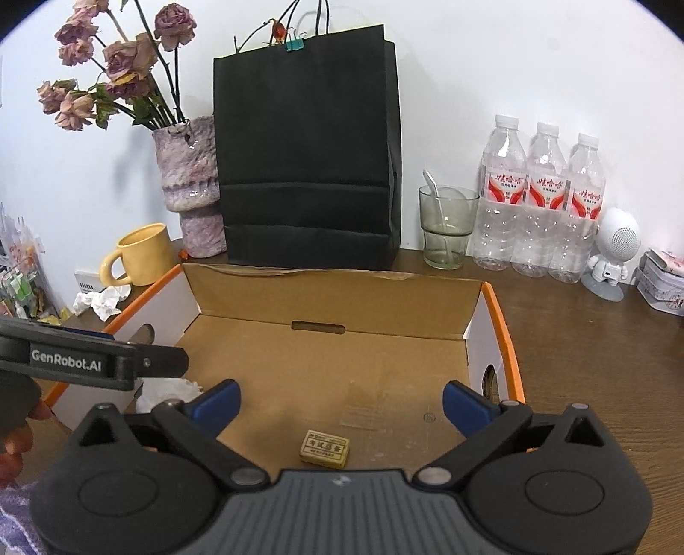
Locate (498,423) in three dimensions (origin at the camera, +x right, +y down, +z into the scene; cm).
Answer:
(4.2, 3.2, 7.5)

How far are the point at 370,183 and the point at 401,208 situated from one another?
0.11m

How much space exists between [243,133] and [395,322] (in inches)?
12.49

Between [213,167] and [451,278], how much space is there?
39.2cm

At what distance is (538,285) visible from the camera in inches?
15.46

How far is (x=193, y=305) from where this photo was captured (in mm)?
352

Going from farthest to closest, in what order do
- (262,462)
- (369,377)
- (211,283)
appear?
(211,283) → (369,377) → (262,462)

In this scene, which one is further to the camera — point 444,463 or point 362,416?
point 362,416

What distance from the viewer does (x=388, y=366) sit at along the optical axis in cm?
28.4

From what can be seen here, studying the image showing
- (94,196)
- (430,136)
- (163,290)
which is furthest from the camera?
(94,196)

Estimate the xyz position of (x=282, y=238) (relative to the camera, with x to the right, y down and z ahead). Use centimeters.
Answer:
(-8.5, -9.6, 43.3)

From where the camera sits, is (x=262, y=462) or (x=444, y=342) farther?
(x=444, y=342)

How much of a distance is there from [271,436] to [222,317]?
18.0 centimetres

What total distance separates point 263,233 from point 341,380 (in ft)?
0.86

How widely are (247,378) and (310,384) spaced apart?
6.0cm

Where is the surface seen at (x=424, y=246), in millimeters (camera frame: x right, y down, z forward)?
(118, -88, 448)

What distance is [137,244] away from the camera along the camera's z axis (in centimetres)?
40.8

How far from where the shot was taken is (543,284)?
39.4cm

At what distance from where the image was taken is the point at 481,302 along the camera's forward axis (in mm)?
263

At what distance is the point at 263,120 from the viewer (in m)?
0.35

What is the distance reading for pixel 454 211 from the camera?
385mm

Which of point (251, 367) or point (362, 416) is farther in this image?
point (251, 367)

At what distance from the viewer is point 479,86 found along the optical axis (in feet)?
1.09
